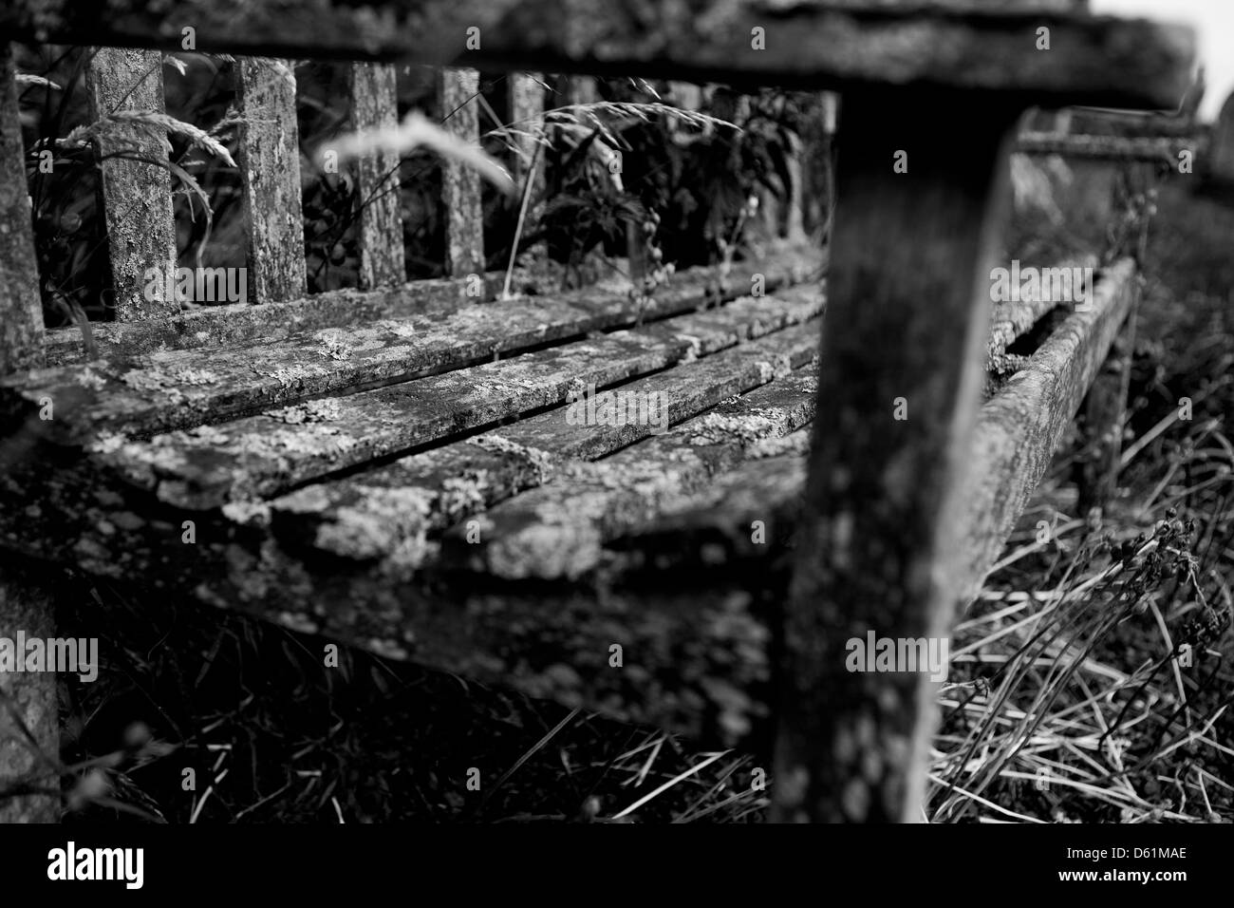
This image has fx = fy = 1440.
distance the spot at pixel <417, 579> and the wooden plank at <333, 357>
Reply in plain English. I'd say 37.0 centimetres.
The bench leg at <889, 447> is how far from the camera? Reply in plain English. I'd estimate 89.5 centimetres.
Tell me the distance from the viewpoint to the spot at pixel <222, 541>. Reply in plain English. Its depth is about 107.5 centimetres.
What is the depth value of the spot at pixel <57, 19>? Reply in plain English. Looks like 102.7 centimetres.
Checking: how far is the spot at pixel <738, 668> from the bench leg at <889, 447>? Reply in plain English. About 19.0 centimetres, straight-line.
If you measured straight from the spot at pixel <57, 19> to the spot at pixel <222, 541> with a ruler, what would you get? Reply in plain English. That's roughly 39.1 centimetres.
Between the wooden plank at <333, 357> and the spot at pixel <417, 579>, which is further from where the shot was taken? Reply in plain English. Probably the wooden plank at <333, 357>.
